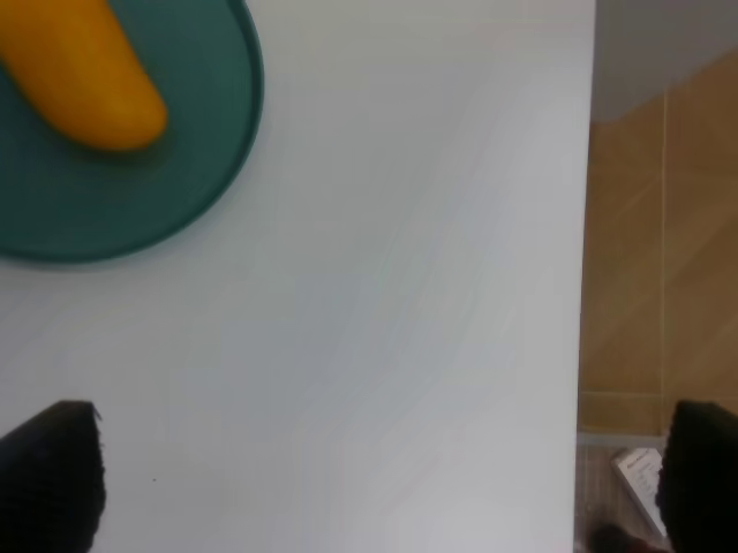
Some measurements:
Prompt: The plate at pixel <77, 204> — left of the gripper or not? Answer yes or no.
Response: Yes

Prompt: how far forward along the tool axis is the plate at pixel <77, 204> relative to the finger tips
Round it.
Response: About 31 centimeters

